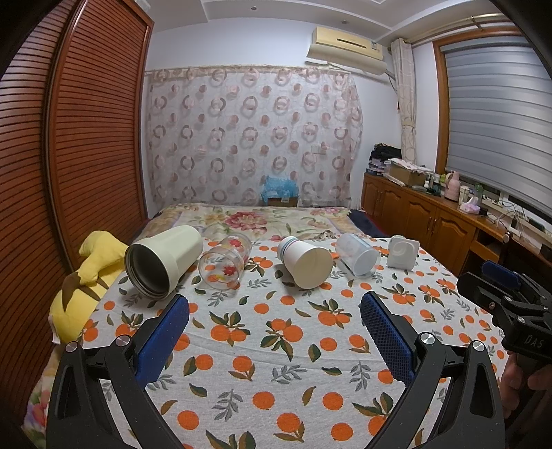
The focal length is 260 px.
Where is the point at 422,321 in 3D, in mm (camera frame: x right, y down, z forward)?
(210, 122, 310)

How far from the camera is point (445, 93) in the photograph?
1.40m

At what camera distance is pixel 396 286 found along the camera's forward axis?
39.2 cm

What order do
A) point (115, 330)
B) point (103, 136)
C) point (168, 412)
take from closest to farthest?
point (168, 412), point (115, 330), point (103, 136)

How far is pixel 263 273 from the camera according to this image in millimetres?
418

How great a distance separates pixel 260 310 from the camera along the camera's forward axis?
32.9 cm

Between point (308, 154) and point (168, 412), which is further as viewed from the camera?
point (308, 154)

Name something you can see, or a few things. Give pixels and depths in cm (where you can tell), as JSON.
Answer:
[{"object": "shuttered window", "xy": [493, 117]}, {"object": "sheer curtain", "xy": [251, 135], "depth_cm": 205.5}, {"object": "bed", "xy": [276, 345], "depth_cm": 27.4}]

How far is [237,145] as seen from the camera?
2.08m

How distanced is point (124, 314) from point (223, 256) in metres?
0.17

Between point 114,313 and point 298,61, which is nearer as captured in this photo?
point 114,313

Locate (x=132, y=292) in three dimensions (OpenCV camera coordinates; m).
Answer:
(-0.221, 0.082, 0.332)

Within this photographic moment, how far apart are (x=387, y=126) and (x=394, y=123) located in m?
0.10

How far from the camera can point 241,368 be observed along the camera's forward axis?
0.780 ft

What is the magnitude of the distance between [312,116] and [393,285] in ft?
6.65

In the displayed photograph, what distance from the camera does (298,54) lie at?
1888 mm

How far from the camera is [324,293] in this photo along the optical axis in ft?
1.21

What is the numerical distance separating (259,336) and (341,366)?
0.10m
